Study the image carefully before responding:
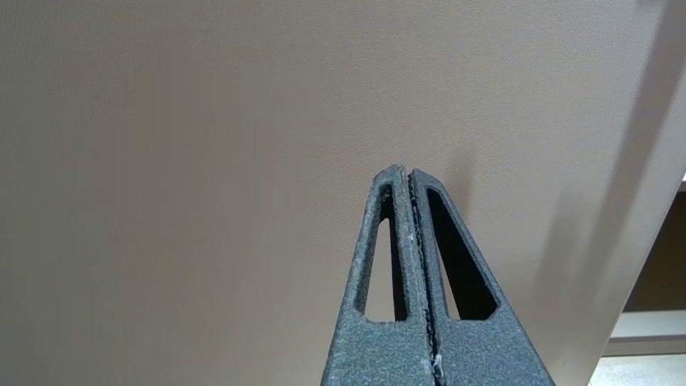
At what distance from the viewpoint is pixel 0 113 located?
1.362ft

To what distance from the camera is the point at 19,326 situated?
61.6 cm

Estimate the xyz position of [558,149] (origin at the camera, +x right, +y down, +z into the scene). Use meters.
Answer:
(0.199, -0.040, 0.419)

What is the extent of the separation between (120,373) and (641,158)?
71.9cm

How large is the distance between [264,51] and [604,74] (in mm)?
278

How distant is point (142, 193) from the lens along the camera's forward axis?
465 mm

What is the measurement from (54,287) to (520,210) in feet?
1.774

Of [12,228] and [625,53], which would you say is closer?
[625,53]

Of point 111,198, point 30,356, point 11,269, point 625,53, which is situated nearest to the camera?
point 625,53

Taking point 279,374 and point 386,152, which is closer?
point 386,152

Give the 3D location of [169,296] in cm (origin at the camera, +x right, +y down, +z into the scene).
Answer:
(-20.8, 12.5, 56.5)

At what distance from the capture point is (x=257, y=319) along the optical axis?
1.933 feet

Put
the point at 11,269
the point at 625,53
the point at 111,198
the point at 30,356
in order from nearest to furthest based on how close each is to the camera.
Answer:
the point at 625,53 → the point at 111,198 → the point at 11,269 → the point at 30,356

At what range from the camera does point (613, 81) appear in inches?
14.78

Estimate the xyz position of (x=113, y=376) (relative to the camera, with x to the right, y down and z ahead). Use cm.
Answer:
(-33.6, 26.8, 68.6)

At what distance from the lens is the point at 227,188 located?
1.500ft

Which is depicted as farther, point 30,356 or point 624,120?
point 30,356

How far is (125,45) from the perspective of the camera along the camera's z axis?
1.219 ft

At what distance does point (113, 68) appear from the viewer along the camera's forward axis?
38.4 centimetres

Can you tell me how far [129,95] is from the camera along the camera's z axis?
0.399 m

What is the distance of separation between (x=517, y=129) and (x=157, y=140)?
32.3 cm

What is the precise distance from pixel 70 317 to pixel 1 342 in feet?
0.429

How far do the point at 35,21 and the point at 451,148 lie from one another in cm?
35.0
